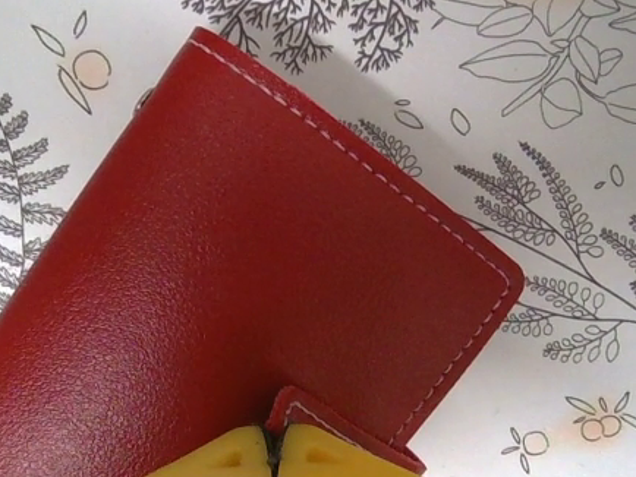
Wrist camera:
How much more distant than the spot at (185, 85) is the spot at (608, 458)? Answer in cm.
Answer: Approx. 3.7cm.
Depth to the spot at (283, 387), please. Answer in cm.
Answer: Approx. 9.9cm.
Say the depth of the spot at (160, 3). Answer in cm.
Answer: Approx. 10.5cm.
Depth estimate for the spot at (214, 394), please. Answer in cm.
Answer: Approx. 9.7cm.
